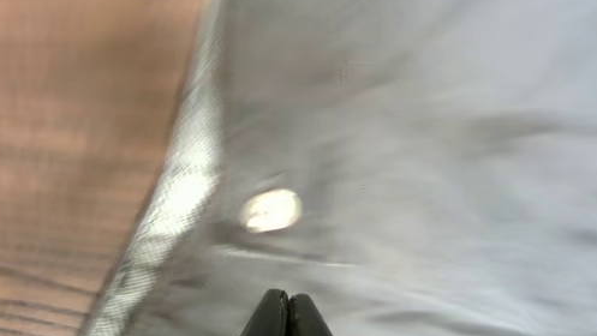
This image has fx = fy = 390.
Q: Give me the depth of the grey cloth. Use a full sentence.
A: Looking through the camera, the grey cloth is about 6.8 inches away.
Q: Could you tell me the width of the pale round button? Use a full sentence.
A: From the image, the width of the pale round button is estimated at 0.6 inches.
Q: Please report the distance between the lens and the pale round button. Use a full sentence.
A: In camera coordinates, the pale round button has a depth of 6.4 inches.
Q: Measure the pale round button for me, longest side. Use a full sentence.
A: The maximum extent of the pale round button is roughly 1.0 inches.
Q: How far is the pale round button located at (270, 213) away from the grey cloth located at (449, 81)? Use a full sentence.
A: The direct distance between the pale round button located at (270, 213) and the grey cloth located at (449, 81) works out to 3.9 inches.
